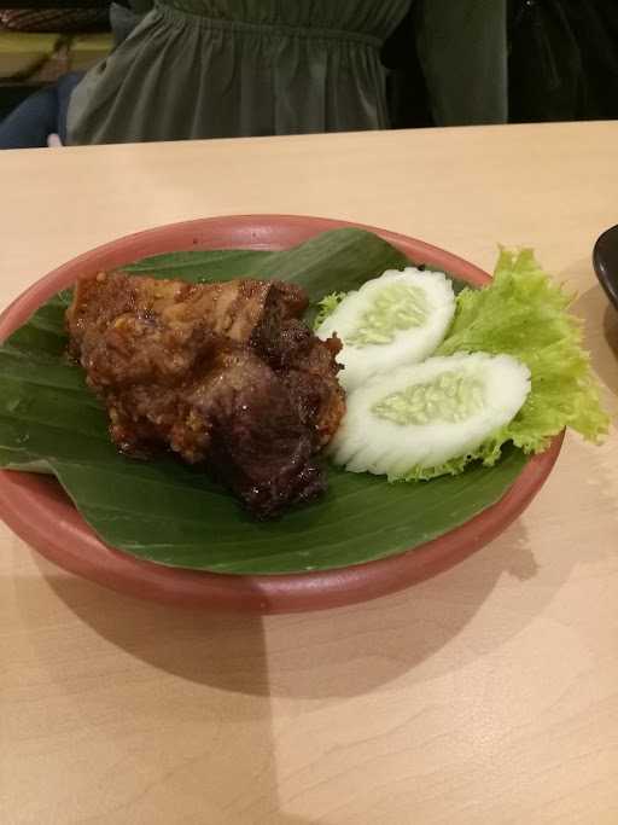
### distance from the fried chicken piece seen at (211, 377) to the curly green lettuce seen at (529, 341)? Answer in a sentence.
The fried chicken piece seen at (211, 377) and the curly green lettuce seen at (529, 341) sit about 0.128 meters from each other.

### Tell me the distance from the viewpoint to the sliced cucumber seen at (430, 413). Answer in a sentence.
Measured from the camera, the sliced cucumber seen at (430, 413) is 0.436 meters away.

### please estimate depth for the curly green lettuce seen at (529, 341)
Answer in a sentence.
The curly green lettuce seen at (529, 341) appears at a camera distance of 0.454 meters.

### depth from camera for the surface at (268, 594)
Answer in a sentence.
The z-distance from the camera to the surface at (268, 594) is 0.382 meters.

